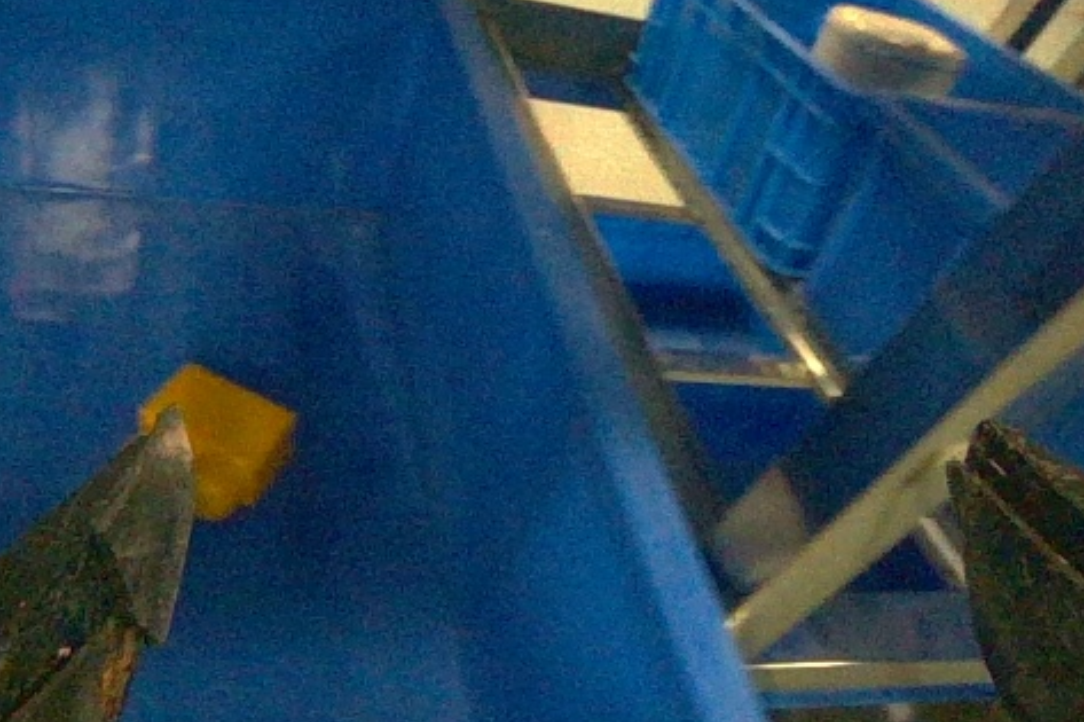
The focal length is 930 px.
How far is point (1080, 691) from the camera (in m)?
0.083
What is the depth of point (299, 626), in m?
0.402
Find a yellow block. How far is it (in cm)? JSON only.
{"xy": [241, 434], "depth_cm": 43.4}
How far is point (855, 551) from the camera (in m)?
0.348
